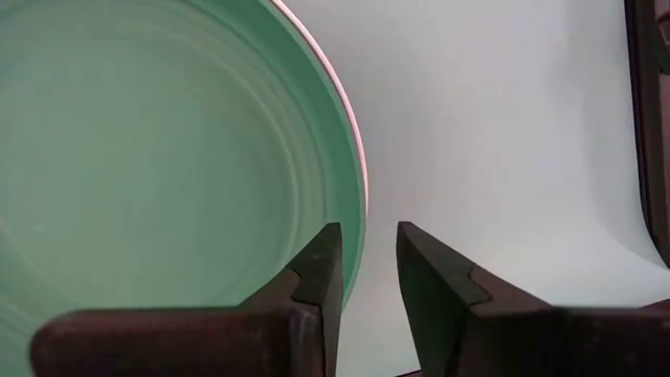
### Less than 0.11 m between the lens and the spot at (x=648, y=142)?
[A] No
[B] Yes
A

### the depth at the spot at (x=386, y=97)?
[A] 0.05 m
[B] 0.03 m
[C] 0.19 m
[D] 0.10 m
C

### What's the camera depth reading for the spot at (x=357, y=294)?
[A] 0.21 m
[B] 0.10 m
[C] 0.07 m
[D] 0.15 m
A

### Of the two, the spot at (x=246, y=89) and the spot at (x=408, y=294), which is closest to the camera?
[A] the spot at (x=408, y=294)
[B] the spot at (x=246, y=89)
A

### Report the depth value at the spot at (x=566, y=273).
[A] 0.21 m
[B] 0.11 m
A

